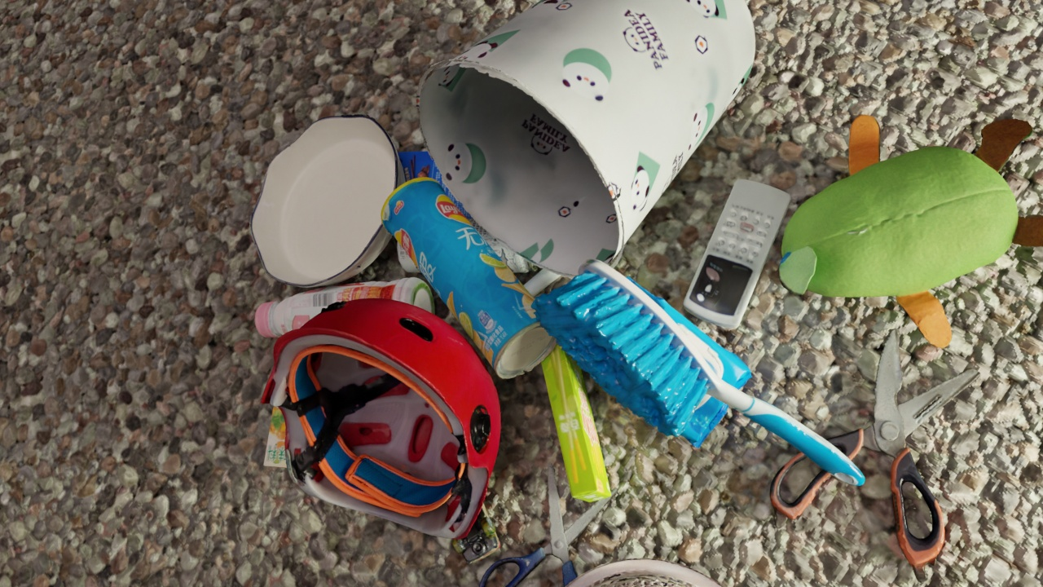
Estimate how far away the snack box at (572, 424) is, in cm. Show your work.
Edges: (556, 346), (594, 502)
True span across the line of sight ≈ 15.1 cm
Span in pixels = √((594 - 556)² + (502 - 346)²) = 161 px
Focal length ≈ 750 px
Depth = focal length × true span / span in pixels = 750 × 15.1 / 161 = 70.3 cm
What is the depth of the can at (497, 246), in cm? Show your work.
Edges: (401, 268), (536, 268)
True span across the line of sight ≈ 14.3 cm
Span in pixels = 536 - 401 = 135 px
Depth = focal length × true span / span in pixels = 750 × 14.3 / 135 = 79.4 cm
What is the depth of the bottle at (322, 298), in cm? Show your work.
Edges: (253, 320), (431, 292)
True span across the line of sight ≈ 19.6 cm
Span in pixels = √((431 - 253)² + (320 - 292)²) = 180 px
Depth = focal length × true span / span in pixels = 750 × 19.6 / 180 = 81.7 cm
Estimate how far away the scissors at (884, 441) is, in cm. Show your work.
Edges: (977, 372), (904, 556)
True span across the line of sight ≈ 17.7 cm
Span in pixels = √((977 - 904)² + (556 - 372)²) = 198 px
Depth = focal length × true span / span in pixels = 750 × 17.7 / 198 = 67.0 cm
